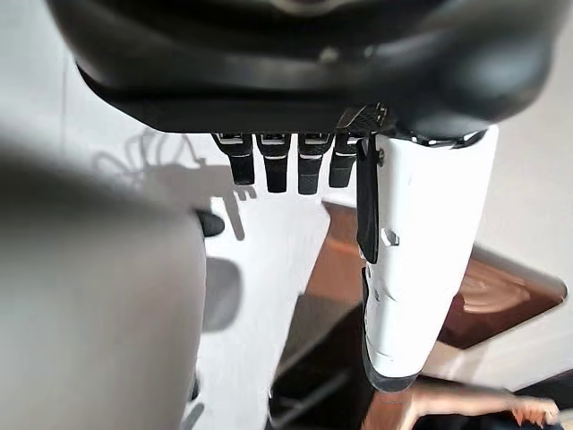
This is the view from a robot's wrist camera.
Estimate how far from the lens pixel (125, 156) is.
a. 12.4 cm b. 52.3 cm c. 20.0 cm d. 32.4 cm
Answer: b. 52.3 cm
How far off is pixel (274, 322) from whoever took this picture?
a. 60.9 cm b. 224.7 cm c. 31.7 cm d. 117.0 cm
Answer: a. 60.9 cm
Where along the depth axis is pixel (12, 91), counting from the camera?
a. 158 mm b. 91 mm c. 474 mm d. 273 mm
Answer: c. 474 mm
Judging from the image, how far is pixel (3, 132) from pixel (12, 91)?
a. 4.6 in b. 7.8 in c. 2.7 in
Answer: c. 2.7 in
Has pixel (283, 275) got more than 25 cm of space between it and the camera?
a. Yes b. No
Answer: a. Yes
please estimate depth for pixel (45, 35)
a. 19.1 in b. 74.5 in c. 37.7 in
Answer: a. 19.1 in
